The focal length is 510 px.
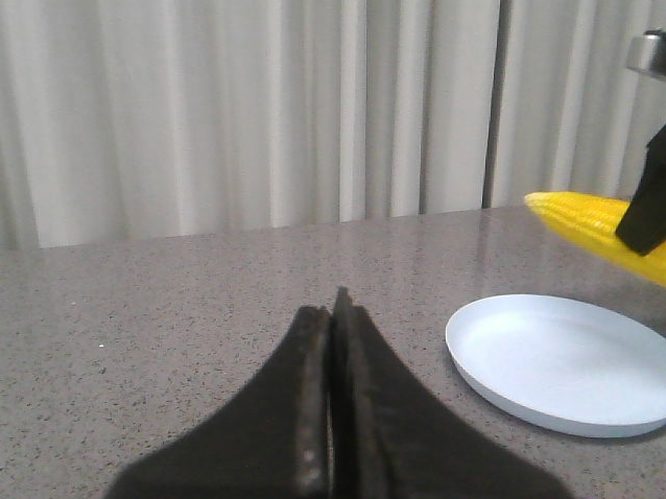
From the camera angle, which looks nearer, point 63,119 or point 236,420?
point 236,420

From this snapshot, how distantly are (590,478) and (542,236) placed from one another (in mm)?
453

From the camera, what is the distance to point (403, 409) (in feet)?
0.251

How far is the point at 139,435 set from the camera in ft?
1.192

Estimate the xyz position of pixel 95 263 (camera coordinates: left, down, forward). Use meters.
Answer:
(0.298, 0.017, 0.648)

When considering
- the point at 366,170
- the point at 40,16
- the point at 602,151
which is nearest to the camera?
the point at 40,16

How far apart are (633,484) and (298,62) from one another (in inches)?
24.01

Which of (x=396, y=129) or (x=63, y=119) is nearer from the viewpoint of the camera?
(x=63, y=119)

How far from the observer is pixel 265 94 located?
715 mm

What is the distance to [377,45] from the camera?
2.403 ft

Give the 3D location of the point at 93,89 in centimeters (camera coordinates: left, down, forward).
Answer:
(31.0, -20.8, 66.0)

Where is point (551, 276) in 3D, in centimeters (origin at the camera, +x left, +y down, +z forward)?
(-25.5, 3.1, 60.2)

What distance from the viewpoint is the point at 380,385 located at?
0.083 meters

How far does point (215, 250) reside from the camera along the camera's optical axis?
691 millimetres

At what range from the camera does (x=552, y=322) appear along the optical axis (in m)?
0.489

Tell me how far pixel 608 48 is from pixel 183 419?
847mm

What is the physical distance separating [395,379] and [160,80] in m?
0.674

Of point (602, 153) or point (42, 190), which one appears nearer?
point (42, 190)

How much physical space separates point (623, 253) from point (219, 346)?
1.122ft

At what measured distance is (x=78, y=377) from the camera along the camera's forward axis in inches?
16.81

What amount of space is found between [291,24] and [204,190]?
260 millimetres

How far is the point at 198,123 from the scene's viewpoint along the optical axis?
70.0cm

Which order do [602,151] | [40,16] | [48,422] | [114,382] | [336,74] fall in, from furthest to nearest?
1. [602,151]
2. [336,74]
3. [40,16]
4. [114,382]
5. [48,422]
